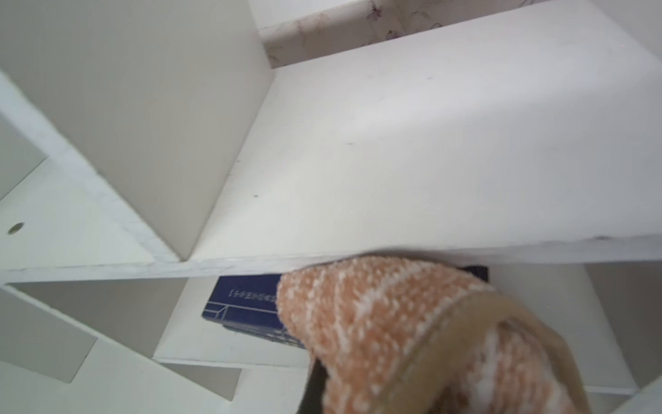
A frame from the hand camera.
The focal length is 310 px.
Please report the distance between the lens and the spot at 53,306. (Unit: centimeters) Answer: 18.9
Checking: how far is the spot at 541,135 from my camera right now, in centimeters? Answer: 10.1
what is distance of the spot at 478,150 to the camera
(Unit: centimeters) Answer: 10.5
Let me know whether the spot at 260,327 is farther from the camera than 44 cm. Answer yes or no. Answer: no
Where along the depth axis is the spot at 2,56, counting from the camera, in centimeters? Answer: 6.5
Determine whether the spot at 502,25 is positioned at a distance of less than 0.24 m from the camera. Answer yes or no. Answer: yes
